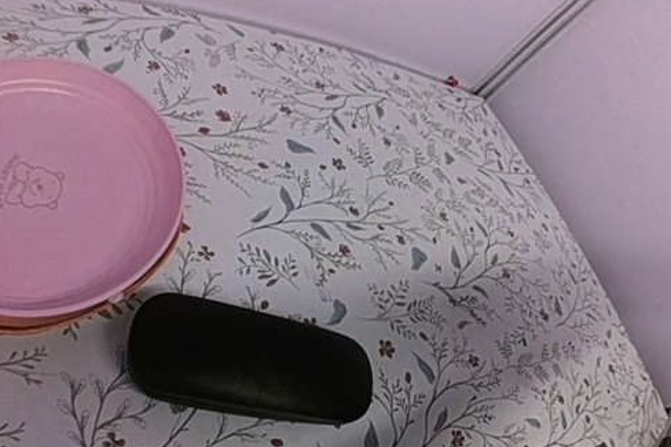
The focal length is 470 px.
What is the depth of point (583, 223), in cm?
83.1
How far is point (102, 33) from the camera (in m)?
0.33
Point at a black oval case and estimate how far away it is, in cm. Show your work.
Pixel: (246, 359)
Endpoints: (240, 415), (261, 312)
Apparent size = √((261 - 240)² + (415 - 312)²) = 105 px
Actual size ≈ 6.2 cm
Depth = focal length × actual size / apparent size = 470 × 6.2 / 105 = 27.8 cm
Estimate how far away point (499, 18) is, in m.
0.73
